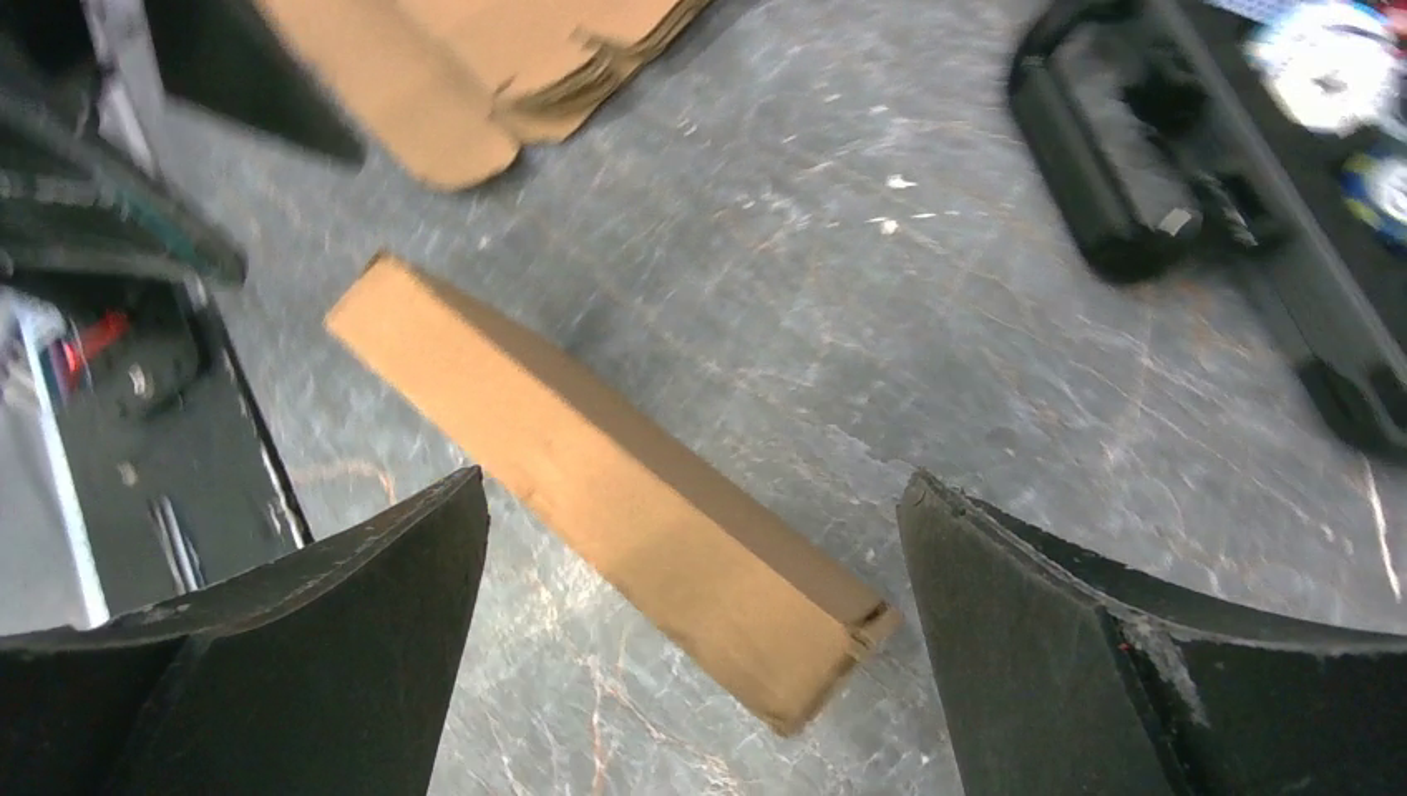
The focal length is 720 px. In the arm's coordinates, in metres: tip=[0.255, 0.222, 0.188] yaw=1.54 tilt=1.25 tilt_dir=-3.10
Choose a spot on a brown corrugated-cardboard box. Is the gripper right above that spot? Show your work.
Brown corrugated-cardboard box: at (754, 601)
Spot straight below the gripper: (735, 523)
Offset right in the picture ≈ 0.006 m
Offset up in the picture ≈ -0.022 m
Picture right, in the arm's axes = (cos(yaw), sin(yaw)) = (cos(1.54), sin(1.54)) = (0.031, 1.000)
Picture up, in the arm's axes = (-sin(yaw), cos(yaw)) = (-1.000, 0.031)
Move = offset right × picture right + offset up × picture up = 0.006 × (0.031, 1.000) + (-0.022) × (-1.000, 0.031) = (0.022, 0.005) m
Goal = tip + move = (0.255, 0.222) + (0.022, 0.005) = (0.277, 0.227) m
Distance to move = √(0.022² + 0.005²) = 0.023 m
Lined up (within 0.02 m)? 0.023 ≥ 0.02, so no
